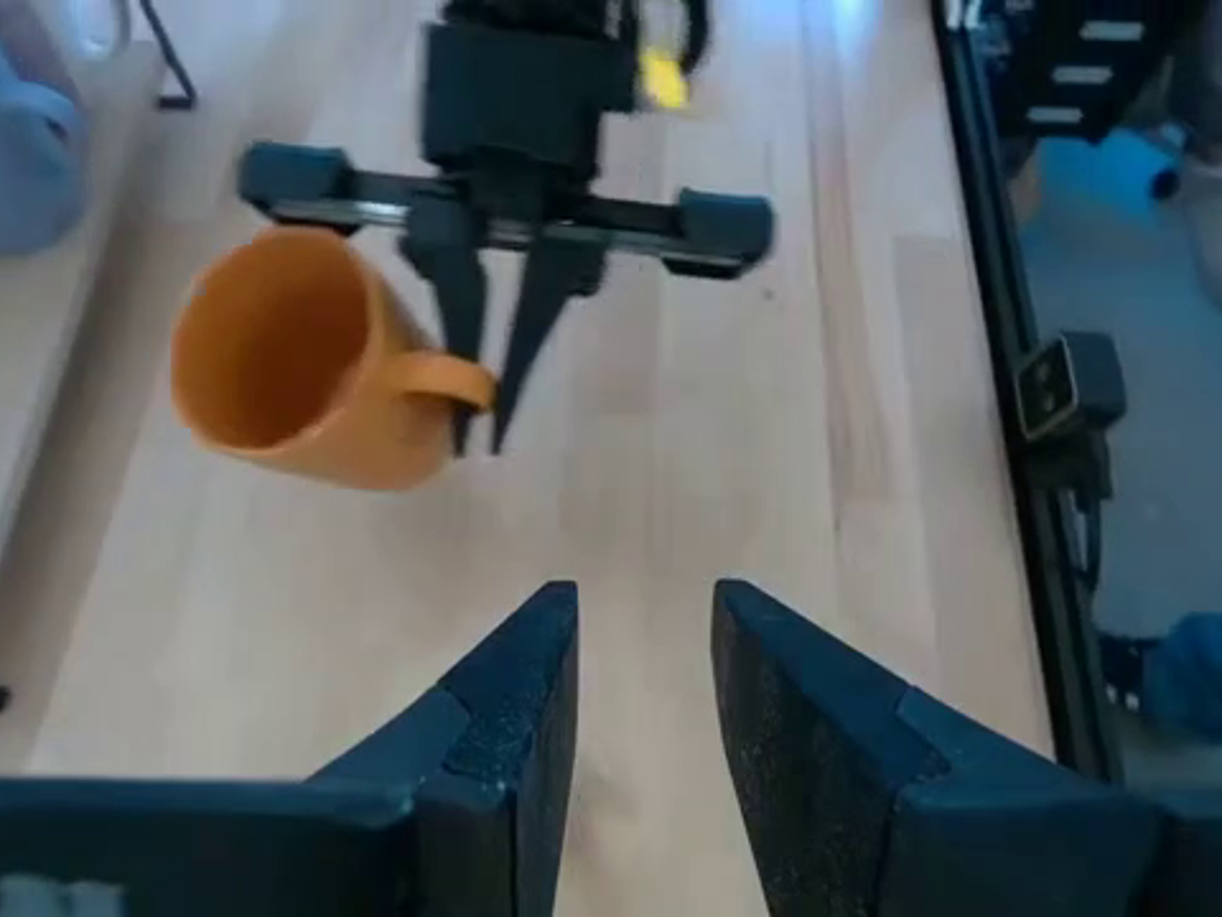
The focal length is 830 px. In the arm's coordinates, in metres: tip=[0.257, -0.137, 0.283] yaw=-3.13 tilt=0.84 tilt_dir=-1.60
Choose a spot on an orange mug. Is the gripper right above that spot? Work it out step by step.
Orange mug: pixel (286, 357)
Spot straight below the gripper: (566, 821)
Offset right in the image ≈ -0.116 m
Offset up in the image ≈ 0.161 m
Image right, in the arm's axes = (cos(yaw), sin(yaw)) = (cos(-3.13), sin(-3.13)) = (-1.000, -0.012)
Image up, in the arm's axes = (-sin(yaw), cos(yaw)) = (0.012, -1.000)
Move = offset right × image right + offset up × image up = -0.116 × (-1.000, -0.012) + 0.161 × (0.012, -1.000) = (0.118, -0.160) m
Goal = tip + move = (0.257, -0.137) + (0.118, -0.160) = (0.375, -0.297) m
Length of the move = √(0.118² + (-0.160)²) = 0.199 m
Lined up (within 0.02 m)? 0.199 ≥ 0.02, so no
